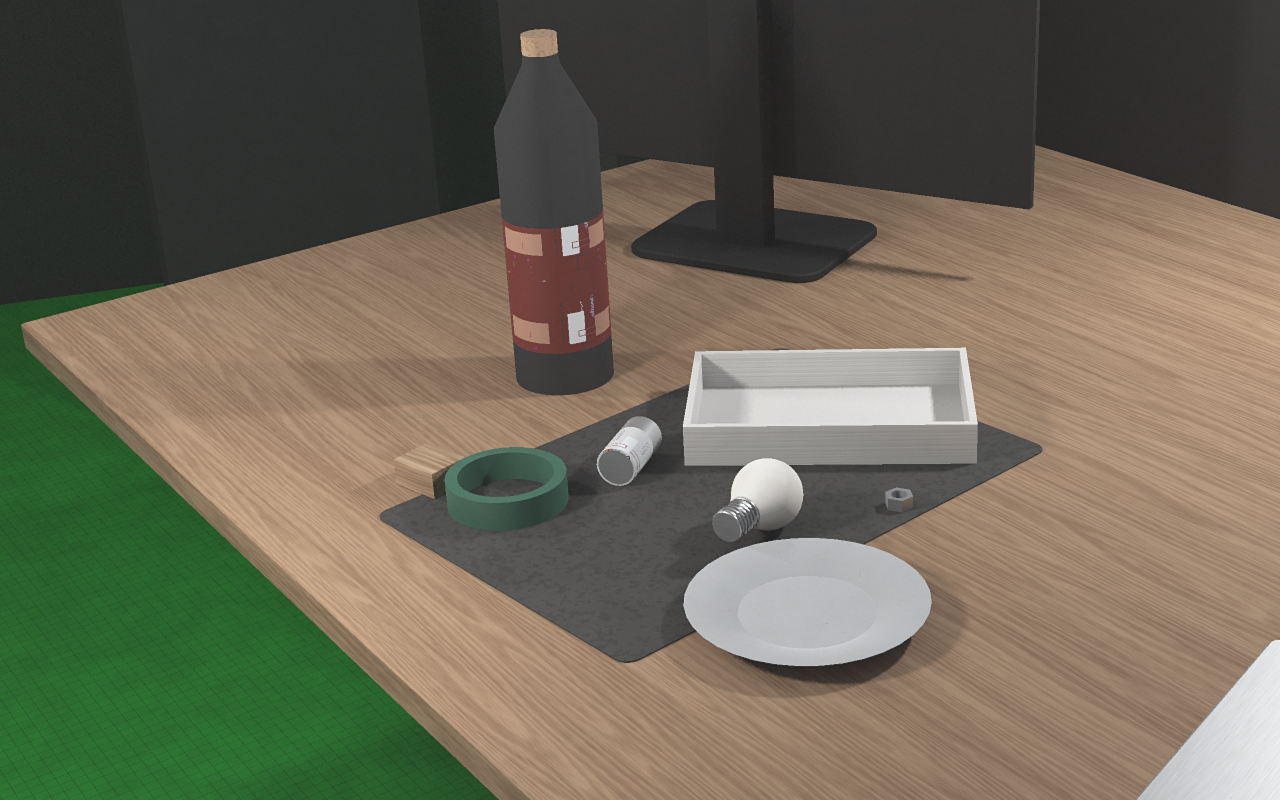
Distance, the bulb at pixel [760, 500] to the spot at pixel [206, 692]?
A) 7.0 ft
B) 4.5 ft
B)
What's the distance from my viewpoint to the bulb at pixel [760, 500]?
A) 7.4 ft
B) 2.8 ft
C) 1.8 ft
D) 4.6 ft
D)
Estimate the camera's range to the block at pixel [425, 469].
A) 8.9 ft
B) 4.9 ft
B)
Give me the depth of the spot at pixel [1007, 668].
A) 8.2 ft
B) 2.0 ft
C) 4.1 ft
C)
What's the spatial distance between the spot at pixel [1007, 668] and the block at pixel [425, 469]?
A) 16.3 ft
B) 7.6 ft
C) 1.6 ft
D) 3.5 ft
C)
Tell me which of the spot at pixel [851, 652] and the spot at pixel [938, 56] is more distant from the lens.
A) the spot at pixel [851, 652]
B) the spot at pixel [938, 56]
B)
Estimate how far from the lens the bottle at pixel [553, 227] is.
A) 9.6 ft
B) 5.3 ft
C) 2.9 ft
B)
